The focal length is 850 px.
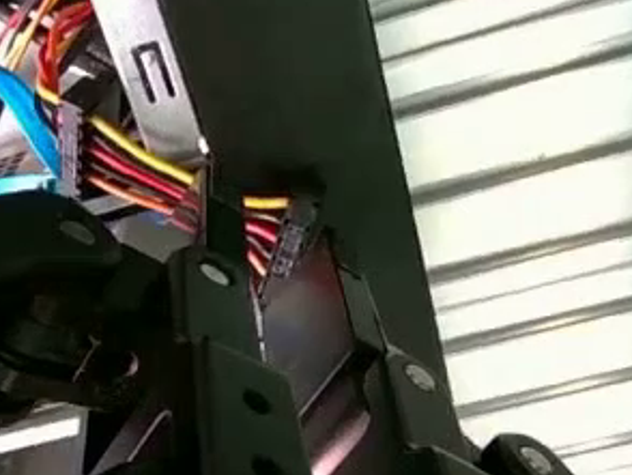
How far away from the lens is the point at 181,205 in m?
0.164

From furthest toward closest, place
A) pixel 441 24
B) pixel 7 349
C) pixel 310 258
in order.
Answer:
pixel 441 24
pixel 310 258
pixel 7 349

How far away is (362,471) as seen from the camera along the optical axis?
11.5 cm

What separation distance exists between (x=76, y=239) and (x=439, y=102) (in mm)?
262

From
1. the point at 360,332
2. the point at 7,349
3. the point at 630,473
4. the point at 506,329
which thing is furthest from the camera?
the point at 630,473

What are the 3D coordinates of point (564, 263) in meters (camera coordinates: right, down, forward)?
(0.108, 0.012, 0.392)

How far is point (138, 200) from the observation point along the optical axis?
171 mm

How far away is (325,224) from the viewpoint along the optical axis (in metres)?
0.177

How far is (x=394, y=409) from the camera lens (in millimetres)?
118

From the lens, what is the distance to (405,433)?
0.112m

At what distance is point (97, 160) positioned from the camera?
6.66 inches

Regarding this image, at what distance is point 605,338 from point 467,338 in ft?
0.209

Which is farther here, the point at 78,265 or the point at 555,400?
the point at 555,400

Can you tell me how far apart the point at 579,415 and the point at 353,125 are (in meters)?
0.309

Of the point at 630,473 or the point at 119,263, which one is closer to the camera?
the point at 119,263

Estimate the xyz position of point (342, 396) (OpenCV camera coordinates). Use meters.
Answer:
(0.004, 0.024, 0.130)

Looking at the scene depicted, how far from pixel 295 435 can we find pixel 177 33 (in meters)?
0.092

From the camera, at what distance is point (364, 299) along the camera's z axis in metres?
0.145

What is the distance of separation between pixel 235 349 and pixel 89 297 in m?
0.020

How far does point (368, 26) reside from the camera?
16.1 cm

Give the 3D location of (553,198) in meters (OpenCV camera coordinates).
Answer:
(0.099, -0.015, 0.377)

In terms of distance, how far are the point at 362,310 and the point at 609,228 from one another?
0.272m

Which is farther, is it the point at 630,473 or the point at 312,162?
the point at 630,473
